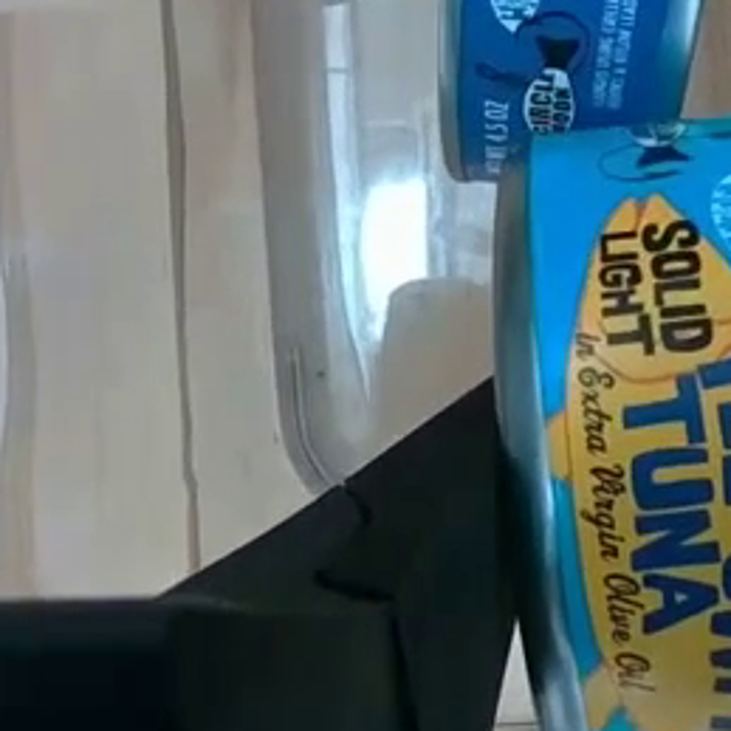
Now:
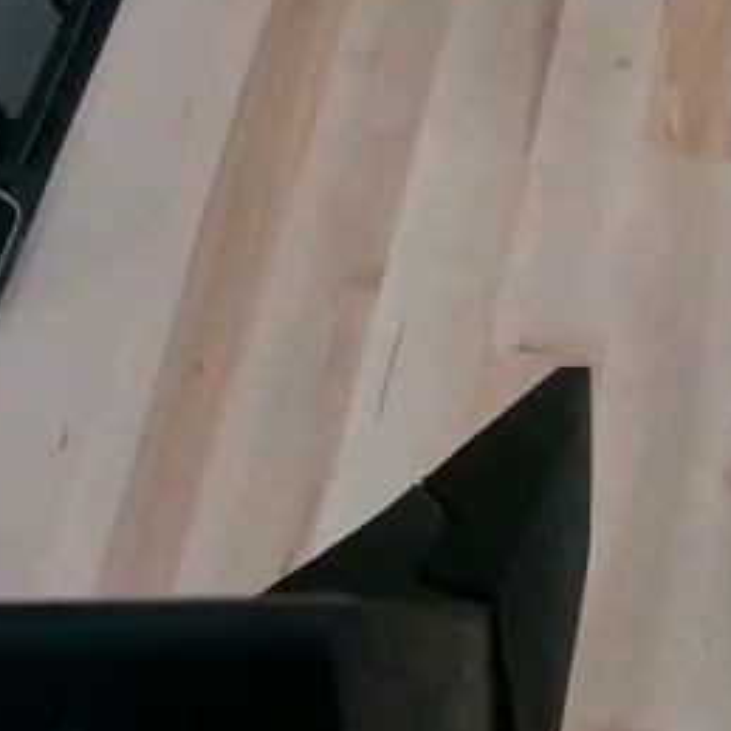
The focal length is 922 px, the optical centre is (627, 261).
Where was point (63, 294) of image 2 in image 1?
out of view
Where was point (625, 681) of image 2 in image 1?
out of view
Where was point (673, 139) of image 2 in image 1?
out of view
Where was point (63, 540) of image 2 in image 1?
out of view
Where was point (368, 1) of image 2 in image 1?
out of view
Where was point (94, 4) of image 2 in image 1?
out of view
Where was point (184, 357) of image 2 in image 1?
out of view
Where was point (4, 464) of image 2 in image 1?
out of view
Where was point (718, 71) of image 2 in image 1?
out of view
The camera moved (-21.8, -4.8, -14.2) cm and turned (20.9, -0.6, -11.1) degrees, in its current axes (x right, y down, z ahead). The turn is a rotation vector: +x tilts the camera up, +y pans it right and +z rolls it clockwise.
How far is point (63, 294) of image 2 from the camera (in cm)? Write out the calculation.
Match in image 1: out of view, so can't triangulate
Depth ≈ 34.7 cm
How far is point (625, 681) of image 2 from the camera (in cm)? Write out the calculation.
Match in image 1: out of view, so can't triangulate
Depth ≈ 31.3 cm
